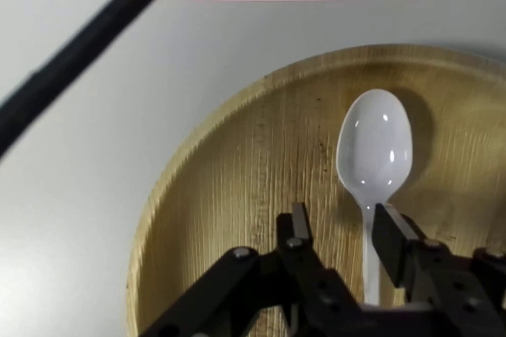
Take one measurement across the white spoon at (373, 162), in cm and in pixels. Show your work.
Actual size: about 10.5 cm
Opposite edges: (364, 288), (379, 89)
Apparent size = sqrt((379 - 364)^2 + (288 - 89)^2) = 200 px
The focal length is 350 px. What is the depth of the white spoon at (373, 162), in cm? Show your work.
Distance from the camera = focal length * actual size / apparent size = 350 * 10.5 / 200 = 18.4 cm
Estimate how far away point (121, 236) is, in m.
0.206
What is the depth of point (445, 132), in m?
0.185
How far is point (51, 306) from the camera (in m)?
0.210
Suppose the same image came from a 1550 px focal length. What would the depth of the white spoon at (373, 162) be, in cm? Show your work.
Distance from the camera = focal length * actual size / apparent size = 1550 * 10.5 / 200 = 81.4 cm
